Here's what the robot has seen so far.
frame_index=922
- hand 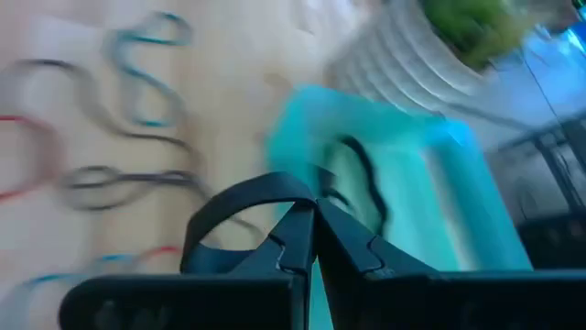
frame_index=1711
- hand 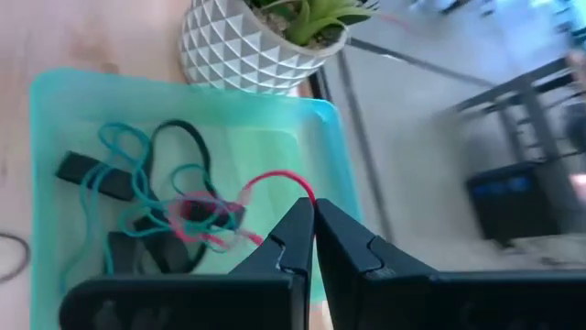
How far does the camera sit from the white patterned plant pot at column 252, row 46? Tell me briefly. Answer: 22.7 centimetres from the camera.
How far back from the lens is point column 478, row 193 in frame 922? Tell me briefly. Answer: Looks like 34.4 centimetres.
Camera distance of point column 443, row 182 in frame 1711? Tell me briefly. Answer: Around 217.8 centimetres.
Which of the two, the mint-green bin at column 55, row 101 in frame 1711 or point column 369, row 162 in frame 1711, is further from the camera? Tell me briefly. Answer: Probably point column 369, row 162 in frame 1711.
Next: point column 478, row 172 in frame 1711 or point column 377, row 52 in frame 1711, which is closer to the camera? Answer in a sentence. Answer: The nearer one is point column 377, row 52 in frame 1711.
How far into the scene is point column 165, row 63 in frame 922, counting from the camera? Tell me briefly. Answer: 25.1 centimetres, roughly.
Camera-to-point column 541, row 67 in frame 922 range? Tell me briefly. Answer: Somewhere near 360.6 centimetres.
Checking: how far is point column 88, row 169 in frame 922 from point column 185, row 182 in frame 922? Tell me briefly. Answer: Just about 6.1 centimetres.
